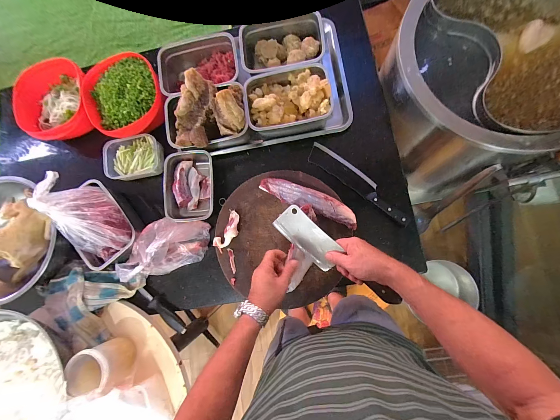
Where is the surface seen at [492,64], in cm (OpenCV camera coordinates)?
(46.1, -31.6, 52.0)

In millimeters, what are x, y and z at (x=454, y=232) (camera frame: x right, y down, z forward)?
(835, 106, 1147)

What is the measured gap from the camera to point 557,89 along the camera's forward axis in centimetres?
53.6

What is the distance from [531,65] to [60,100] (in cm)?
122.0

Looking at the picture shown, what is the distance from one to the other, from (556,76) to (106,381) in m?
1.193

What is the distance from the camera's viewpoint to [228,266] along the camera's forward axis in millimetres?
593

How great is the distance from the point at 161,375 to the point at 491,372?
64.8 cm

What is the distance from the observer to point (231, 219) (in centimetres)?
59.7

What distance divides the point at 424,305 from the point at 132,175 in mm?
730

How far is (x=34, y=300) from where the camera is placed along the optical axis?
2.051ft

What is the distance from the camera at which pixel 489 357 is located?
301 mm

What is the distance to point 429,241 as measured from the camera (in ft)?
3.967

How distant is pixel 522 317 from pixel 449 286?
49.8cm

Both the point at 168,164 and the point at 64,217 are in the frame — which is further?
the point at 168,164

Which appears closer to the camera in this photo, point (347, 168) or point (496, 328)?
point (496, 328)

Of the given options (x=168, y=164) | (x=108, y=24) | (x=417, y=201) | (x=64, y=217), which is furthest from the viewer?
(x=108, y=24)

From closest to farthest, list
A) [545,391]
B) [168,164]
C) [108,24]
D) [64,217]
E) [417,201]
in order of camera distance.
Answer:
[545,391]
[64,217]
[168,164]
[417,201]
[108,24]

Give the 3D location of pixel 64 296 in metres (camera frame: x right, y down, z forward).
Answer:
(-0.535, 0.215, 0.598)

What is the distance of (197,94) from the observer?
0.558m

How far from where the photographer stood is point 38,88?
713 millimetres

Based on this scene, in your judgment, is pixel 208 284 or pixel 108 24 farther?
pixel 108 24

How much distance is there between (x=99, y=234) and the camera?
55.3 cm

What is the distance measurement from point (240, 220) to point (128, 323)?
0.403 metres
